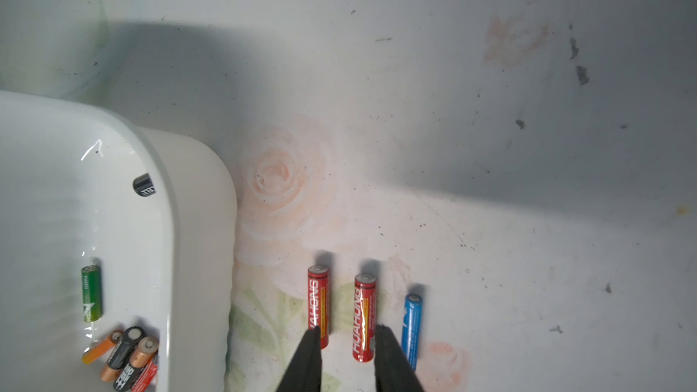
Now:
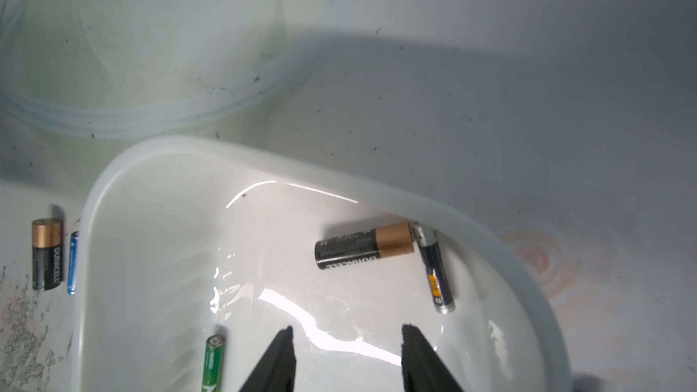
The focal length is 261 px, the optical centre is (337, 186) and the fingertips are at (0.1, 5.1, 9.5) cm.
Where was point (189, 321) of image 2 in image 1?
[67, 254]
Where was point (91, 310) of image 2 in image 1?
out of view
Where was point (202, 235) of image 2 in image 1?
[67, 184]
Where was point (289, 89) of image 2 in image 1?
[116, 68]
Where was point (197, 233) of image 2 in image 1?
[61, 181]
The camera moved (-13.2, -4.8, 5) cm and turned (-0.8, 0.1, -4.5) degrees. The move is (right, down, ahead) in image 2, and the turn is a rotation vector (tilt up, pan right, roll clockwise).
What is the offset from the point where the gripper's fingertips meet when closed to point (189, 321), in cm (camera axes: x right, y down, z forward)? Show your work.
Match in image 1: (67, 254)
Lens distortion: small
Corrected for the turn = (67, 254) rotated by (0.8, -0.1, 4.5) degrees = (62, 229)
Parallax in x = 62 - 189 = -127 px
Pixels from centre = 62 - 337 = -275 px
Depth = (focal length * move right - pixels from centre * move ahead) / parallax = (261 * (-13.2) - (-275) * 5) / (-127) = (-3445.2 - (-1375)) / (-127) = -2070.2 / (-127) = 16.3 cm
Right of the camera: about -9.3 cm
Down from the camera: about 7.9 cm
From the fingertips = (right, down, depth) - fingertips = (-9.3, 7.9, 16.3) - (0.1, 5.1, 9.5) = (-9.4, 2.8, 6.8) cm
Is that point where the fingertips would close? no
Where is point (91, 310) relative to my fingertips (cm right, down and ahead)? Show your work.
Match in image 1: out of view, so can't triangulate
Depth by eye: about 10.4 cm
Right of the camera: about -9.8 cm
Down from the camera: about 4.6 cm
From the fingertips = (right, down, depth) - fingertips = (-9.8, 4.6, 10.4) - (0.1, 5.1, 9.5) = (-9.9, -0.5, 0.9) cm
Is that point where the fingertips would close? no
